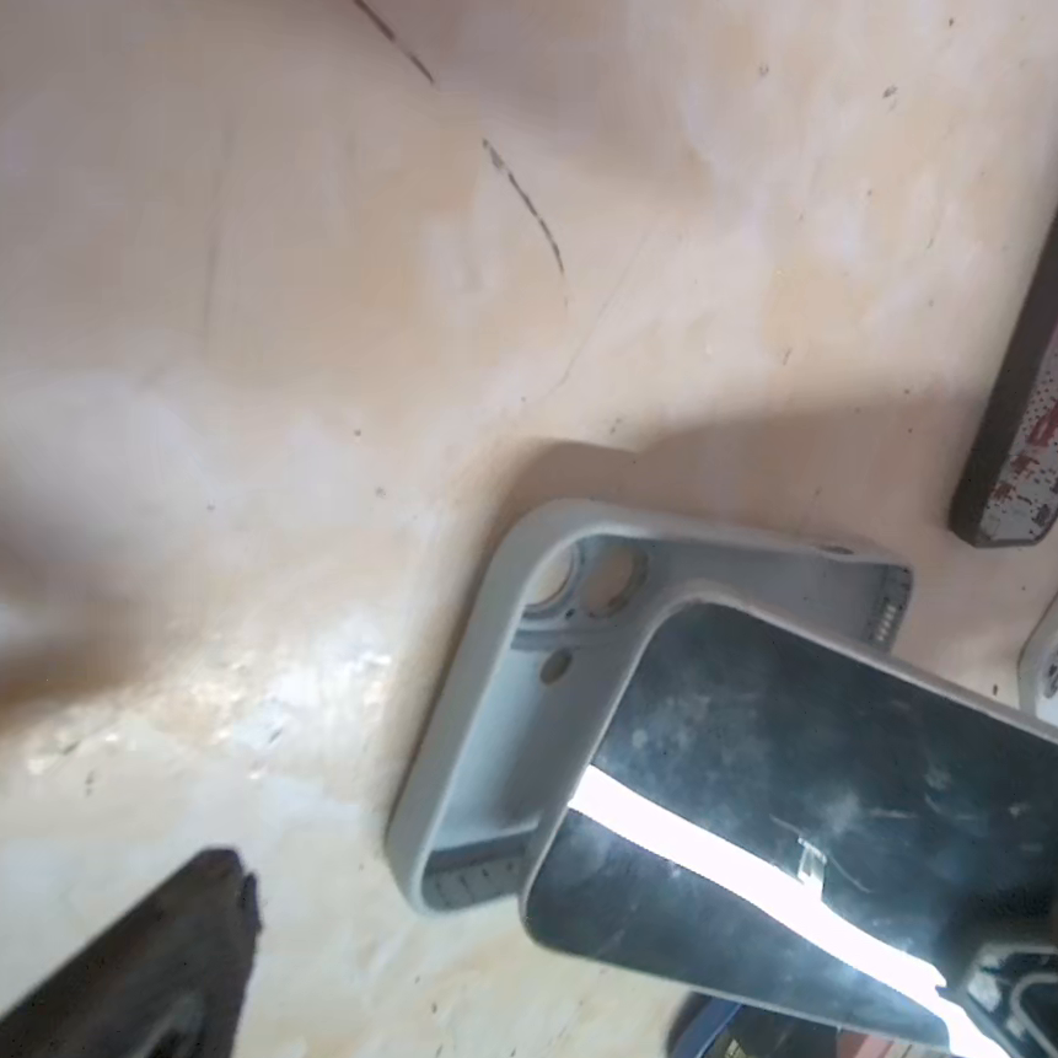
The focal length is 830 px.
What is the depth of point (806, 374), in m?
0.188
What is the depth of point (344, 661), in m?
0.128
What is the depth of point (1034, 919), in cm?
17.8
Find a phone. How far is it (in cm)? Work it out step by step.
Pixel: (821, 816)
Opposite edges: (806, 1016), (941, 681)
Size in pixels = sqrt((941 - 806)**2 + (1016 - 681)**2) = 361 px
Physical size ~ 7.3 cm
Distance from the camera = focal length * physical size / size in pixels = 830 * 7.3 / 361 = 16.8 cm
